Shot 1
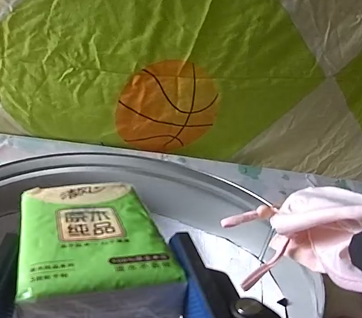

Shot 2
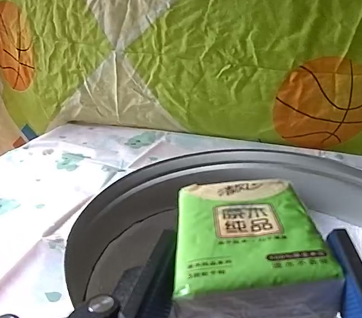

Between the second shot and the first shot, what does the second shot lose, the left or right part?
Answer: right
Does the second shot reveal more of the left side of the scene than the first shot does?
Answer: yes
